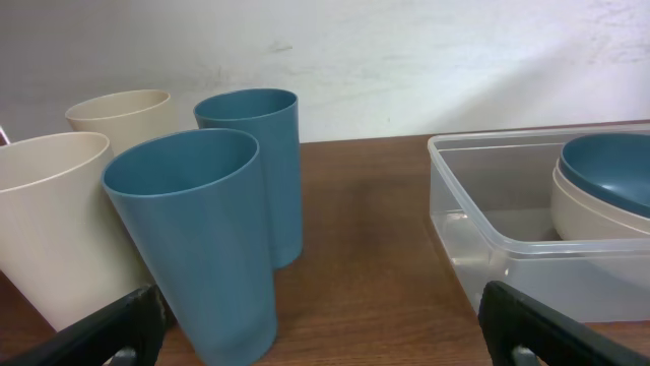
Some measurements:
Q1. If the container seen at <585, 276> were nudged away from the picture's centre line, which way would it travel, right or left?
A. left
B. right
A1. B.

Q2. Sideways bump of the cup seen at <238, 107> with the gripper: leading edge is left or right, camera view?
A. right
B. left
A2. B.

